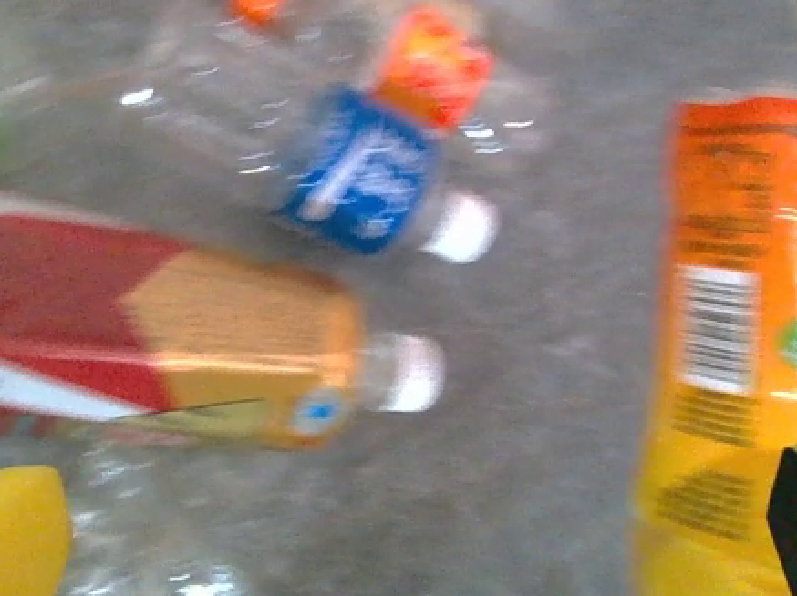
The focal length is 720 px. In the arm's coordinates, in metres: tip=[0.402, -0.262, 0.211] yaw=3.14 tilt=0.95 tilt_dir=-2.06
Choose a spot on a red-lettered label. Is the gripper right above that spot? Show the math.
Red-lettered label: pixel (434, 75)
Going straight down, the gripper lands at: (116, 483)
Error right in the image ~ 0.104 m
Error up in the image ~ 0.169 m
Image right, in the arm's axes = (cos(yaw), sin(yaw)) = (cos(3.14), sin(3.14)) = (-1.000, 0.002)
Image up, in the arm's axes = (-sin(yaw), cos(yaw)) = (-0.002, -1.000)
Move = error right * image right + error up * image up = 0.104 * (-1.000, 0.002) + 0.169 * (-0.002, -1.000) = (-0.104, -0.169) m
Target = tip + move = (0.402, -0.262) + (-0.104, -0.169) = (0.298, -0.431) m
Distance to move = sqrt((-0.104)**2 + (-0.169)**2) = 0.198 m
Lined up (within 0.02 m)? 0.198 >= 0.02, so no
